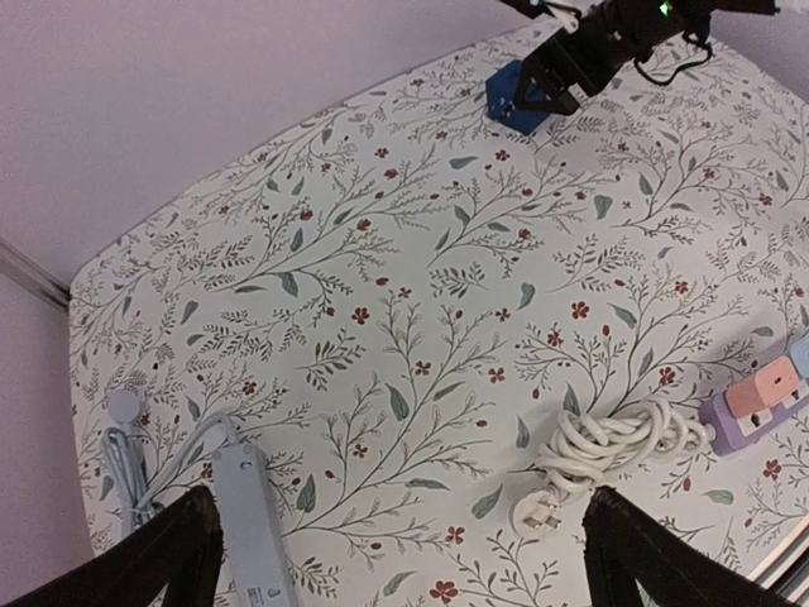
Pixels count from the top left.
sideways alignment to the purple power strip (cm): 25.5 right
axial distance tip to the purple power strip (cm): 11.8
